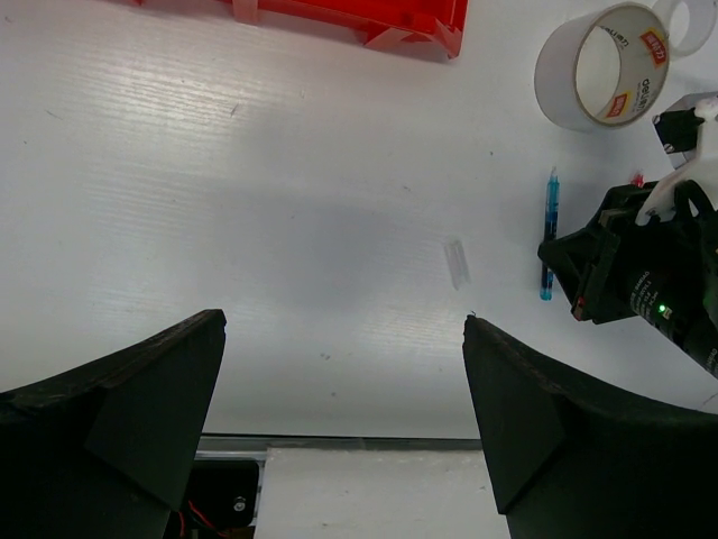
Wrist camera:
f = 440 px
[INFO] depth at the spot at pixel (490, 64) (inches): 13.5
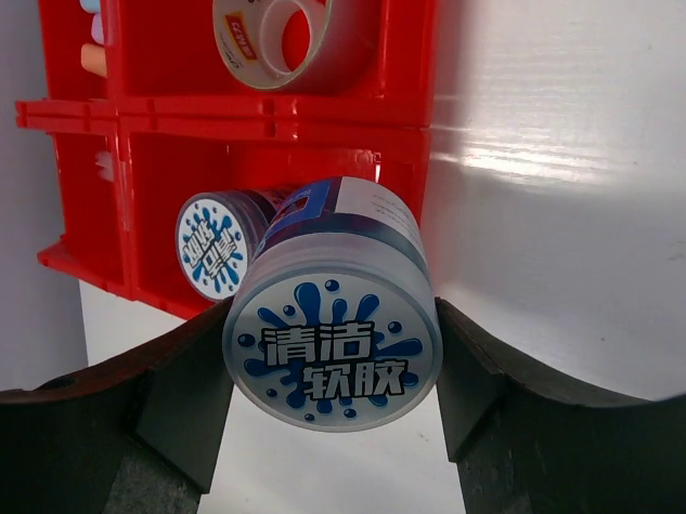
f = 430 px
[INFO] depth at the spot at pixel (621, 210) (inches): 7.5
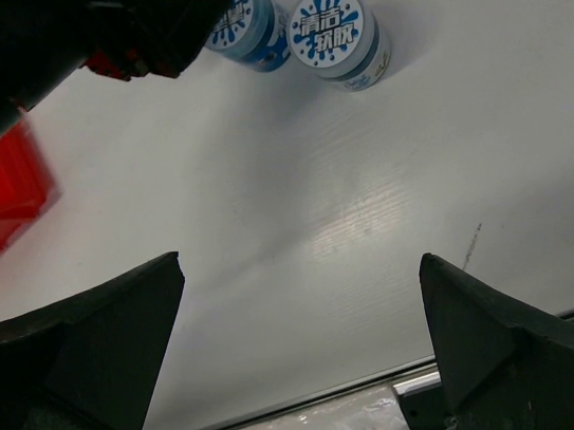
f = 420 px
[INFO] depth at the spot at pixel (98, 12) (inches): 9.7
